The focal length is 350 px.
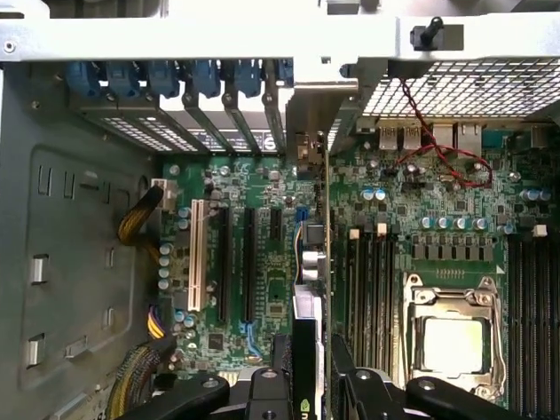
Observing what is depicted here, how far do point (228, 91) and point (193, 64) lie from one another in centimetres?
2.2

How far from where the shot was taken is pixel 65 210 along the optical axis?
0.598 ft

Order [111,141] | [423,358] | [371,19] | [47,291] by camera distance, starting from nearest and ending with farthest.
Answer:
[371,19]
[47,291]
[111,141]
[423,358]

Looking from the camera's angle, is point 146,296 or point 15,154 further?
point 146,296

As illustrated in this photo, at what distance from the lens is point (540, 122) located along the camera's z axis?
24.3 cm

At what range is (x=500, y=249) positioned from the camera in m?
0.269

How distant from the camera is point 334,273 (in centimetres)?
27.5

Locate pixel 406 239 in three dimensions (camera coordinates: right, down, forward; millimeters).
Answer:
(100, 23, 273)

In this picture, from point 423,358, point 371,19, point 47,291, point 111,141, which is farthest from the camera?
point 423,358

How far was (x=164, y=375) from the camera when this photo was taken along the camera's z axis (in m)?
0.275

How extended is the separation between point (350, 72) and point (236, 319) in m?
0.201

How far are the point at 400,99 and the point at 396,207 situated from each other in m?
0.093

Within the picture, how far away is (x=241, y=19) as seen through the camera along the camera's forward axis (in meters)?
0.133

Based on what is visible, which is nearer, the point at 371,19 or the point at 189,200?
the point at 371,19

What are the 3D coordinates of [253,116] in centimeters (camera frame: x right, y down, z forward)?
(-1.5, -5.2, 19.5)

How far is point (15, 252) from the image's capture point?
15.1cm

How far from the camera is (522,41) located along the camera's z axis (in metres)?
0.127

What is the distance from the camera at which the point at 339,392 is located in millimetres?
108

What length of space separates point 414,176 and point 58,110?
0.788ft

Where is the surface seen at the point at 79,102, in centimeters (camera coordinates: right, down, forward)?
(-10.3, -5.5, 17.9)

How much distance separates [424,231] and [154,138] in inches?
8.35

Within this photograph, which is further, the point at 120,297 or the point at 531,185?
the point at 531,185

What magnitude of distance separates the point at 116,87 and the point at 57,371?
14.8 cm
